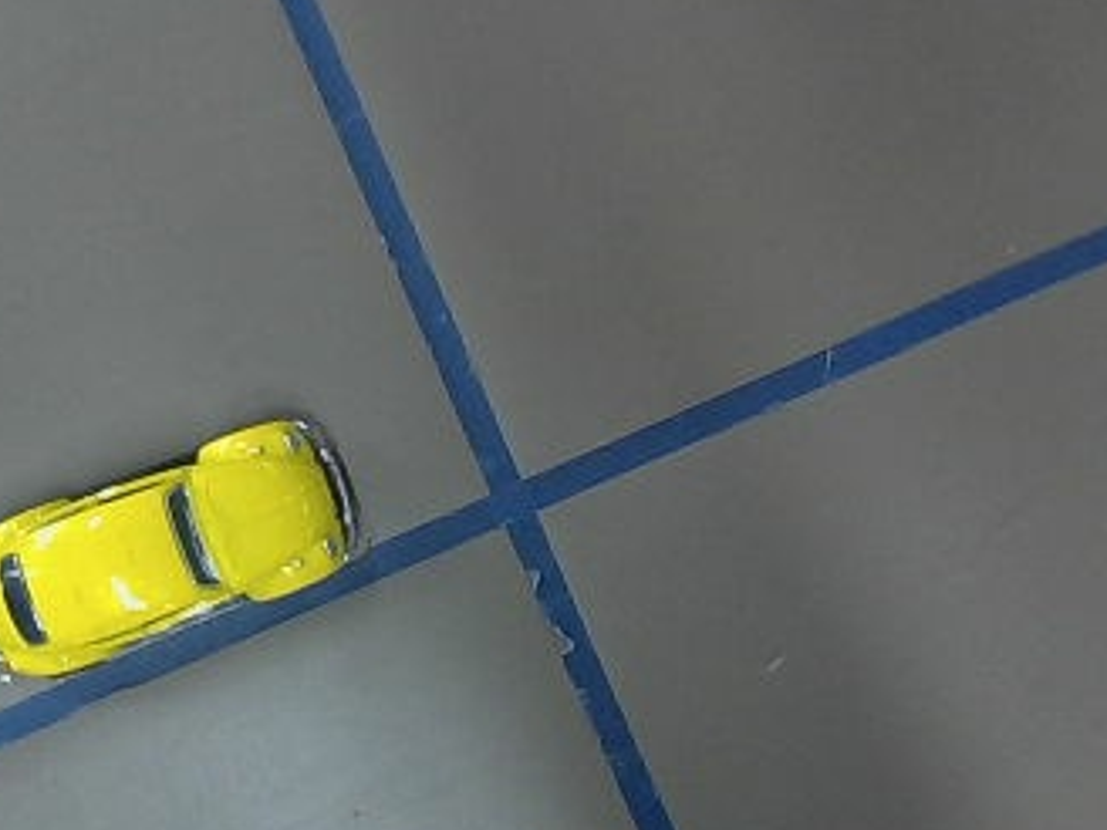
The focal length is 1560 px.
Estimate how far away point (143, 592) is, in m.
0.420
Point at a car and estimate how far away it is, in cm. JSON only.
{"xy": [79, 578], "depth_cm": 41.9}
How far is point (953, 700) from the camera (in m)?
0.459
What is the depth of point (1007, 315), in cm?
45.6
